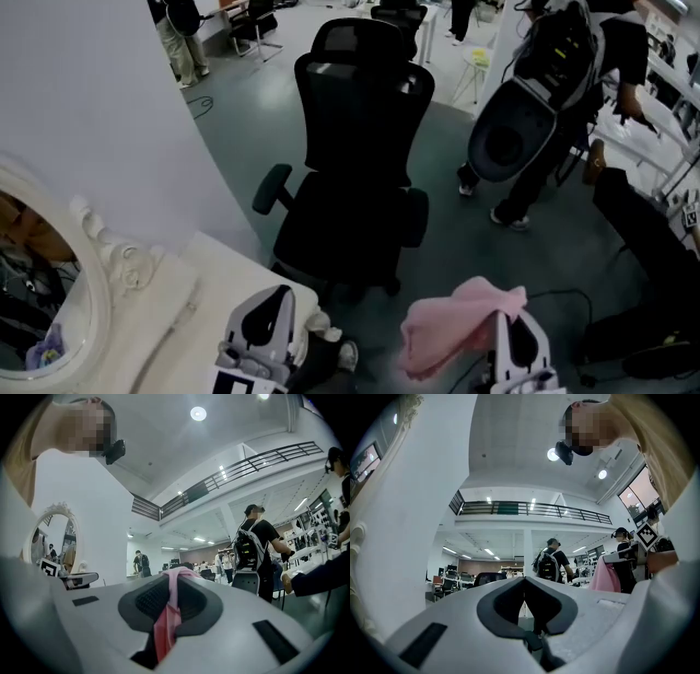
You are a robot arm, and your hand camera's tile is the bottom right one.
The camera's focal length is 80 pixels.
**Question:** How far away does the surface at (559, 512) sit from the point where this was shot? Reply in plain English.
**Answer:** It's roughly 323 cm from the lens.

**Question:** I'd like to know how much farther the surface at (489, 562) is than the surface at (507, 539) from where the camera is. Reply in plain English.
**Answer:** Depth difference is 298 cm.

**Question:** What's the camera's distance to the surface at (572, 500)? Reply in plain English.
**Answer:** Approximately 408 cm.

